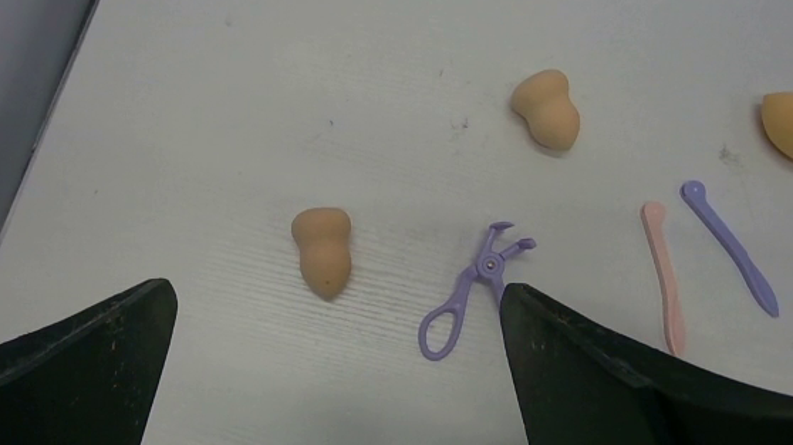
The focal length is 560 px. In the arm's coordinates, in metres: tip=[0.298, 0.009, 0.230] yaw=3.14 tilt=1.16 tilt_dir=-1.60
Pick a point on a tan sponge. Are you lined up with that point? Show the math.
Tan sponge: pixel (323, 252)
Spot straight below the gripper: (335, 349)
Gap right in the image ≈ -0.008 m
Gap up in the image ≈ 0.056 m
Image right, in the arm's axes = (cos(yaw), sin(yaw)) = (cos(3.14), sin(3.14)) = (-1.000, 0.002)
Image up, in the arm's axes = (-sin(yaw), cos(yaw)) = (-0.002, -1.000)
Move = gap right × image right + gap up × image up = -0.008 × (-1.000, 0.002) + 0.056 × (-0.002, -1.000) = (0.008, -0.056) m
Target = tip + move = (0.298, 0.009) + (0.008, -0.056) = (0.306, -0.047) m
Distance to move = √(0.008² + (-0.056)²) = 0.057 m
Lined up (within 0.02 m)? 0.057 ≥ 0.02, so no
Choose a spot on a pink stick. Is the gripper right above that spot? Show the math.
Pink stick: pixel (662, 277)
Spot straight below the gripper: (335, 349)
Gap right in the image ≈ 0.219 m
Gap up in the image ≈ 0.046 m
Image right, in the arm's axes = (cos(yaw), sin(yaw)) = (cos(3.14), sin(3.14)) = (-1.000, 0.002)
Image up, in the arm's axes = (-sin(yaw), cos(yaw)) = (-0.002, -1.000)
Move = gap right × image right + gap up × image up = 0.219 × (-1.000, 0.002) + 0.046 × (-0.002, -1.000) = (-0.219, -0.046) m
Target = tip + move = (0.298, 0.009) + (-0.219, -0.046) = (0.079, -0.037) m
Distance to move = √((-0.219)² + (-0.046)²) = 0.224 m
Lined up (within 0.02 m)? 0.224 ≥ 0.02, so no
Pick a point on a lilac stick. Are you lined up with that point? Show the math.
Lilac stick: pixel (729, 246)
Spot straight below the gripper: (335, 349)
Gap right in the image ≈ 0.269 m
Gap up in the image ≈ 0.067 m
Image right, in the arm's axes = (cos(yaw), sin(yaw)) = (cos(3.14), sin(3.14)) = (-1.000, 0.002)
Image up, in the arm's axes = (-sin(yaw), cos(yaw)) = (-0.002, -1.000)
Move = gap right × image right + gap up × image up = 0.269 × (-1.000, 0.002) + 0.067 × (-0.002, -1.000) = (-0.269, -0.066) m
Target = tip + move = (0.298, 0.009) + (-0.269, -0.066) = (0.029, -0.057) m
Distance to move = √((-0.269)² + (-0.066)²) = 0.277 m
Lined up (within 0.02 m)? 0.277 ≥ 0.02, so no
